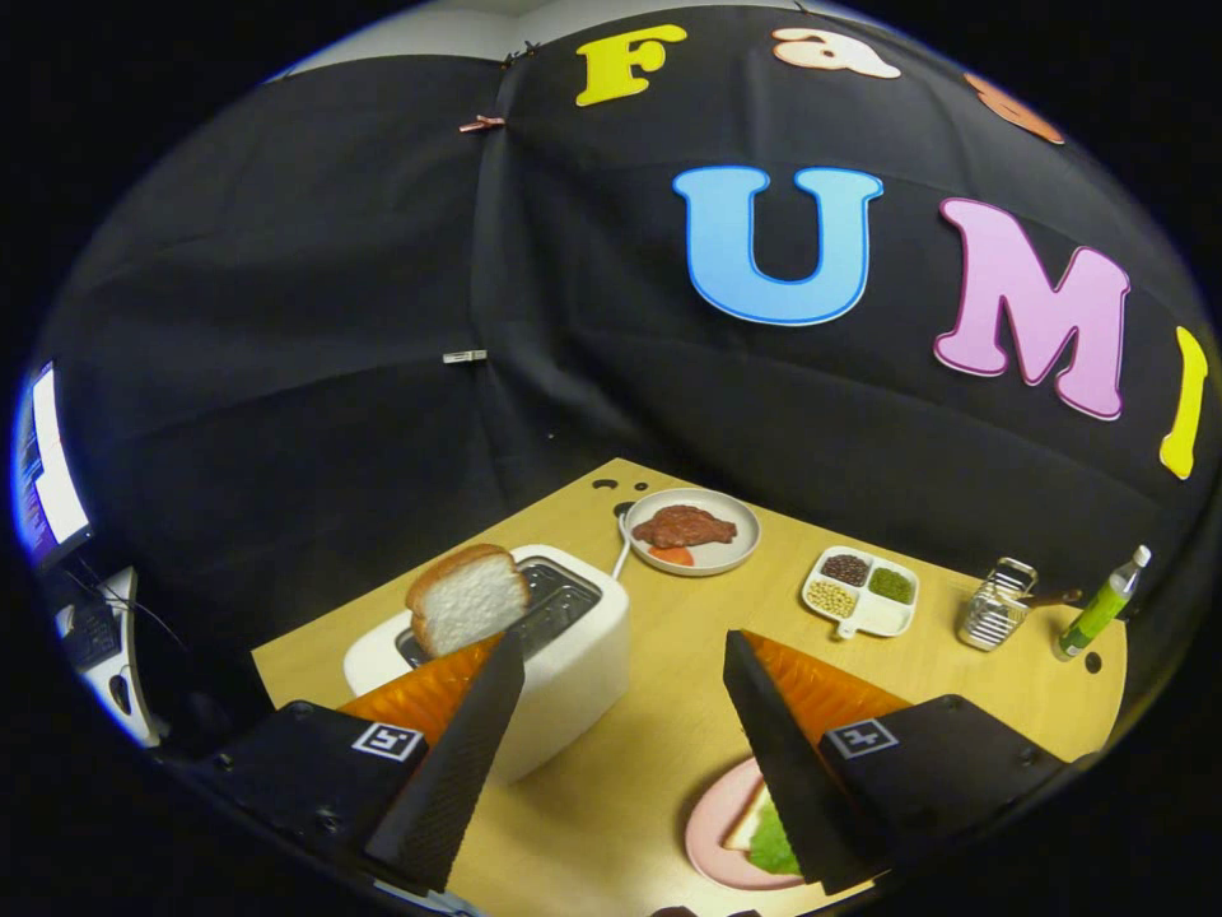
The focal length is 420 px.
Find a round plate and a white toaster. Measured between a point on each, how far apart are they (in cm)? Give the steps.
Round plate: at (737, 552), depth ~ 57.9 cm
White toaster: at (573, 662), depth ~ 24.1 cm
Offset across the image ~ 18.9 cm
Depth offset = 57.9 - 24.1 = 33.8 cm
Straight-line distance = sqrt(offset across the image**2 + depth offset**2) = sqrt(18.9**2 + 33.8**2) = 38.7 cm
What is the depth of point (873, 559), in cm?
51.7
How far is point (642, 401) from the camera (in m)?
0.81
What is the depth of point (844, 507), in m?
0.65
